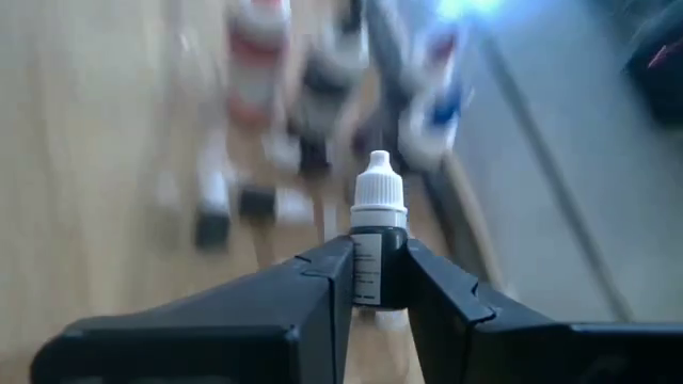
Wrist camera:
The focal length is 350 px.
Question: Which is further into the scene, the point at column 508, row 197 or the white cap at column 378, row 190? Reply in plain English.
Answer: Between the point at column 508, row 197 and the white cap at column 378, row 190, the one lying at greater depth is the point at column 508, row 197.

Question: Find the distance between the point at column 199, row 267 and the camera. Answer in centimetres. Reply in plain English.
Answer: Seen from the camera, the point at column 199, row 267 lies at a depth of 21.1 centimetres.

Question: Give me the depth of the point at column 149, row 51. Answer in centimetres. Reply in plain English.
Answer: The distance from the camera to the point at column 149, row 51 is 25.3 centimetres.

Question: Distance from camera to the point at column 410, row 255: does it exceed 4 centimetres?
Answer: yes

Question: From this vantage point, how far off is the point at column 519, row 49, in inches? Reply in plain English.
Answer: The camera is separated from the point at column 519, row 49 by 73.6 inches.

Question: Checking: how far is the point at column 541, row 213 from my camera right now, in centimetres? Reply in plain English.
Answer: The depth of the point at column 541, row 213 is 150.7 centimetres.

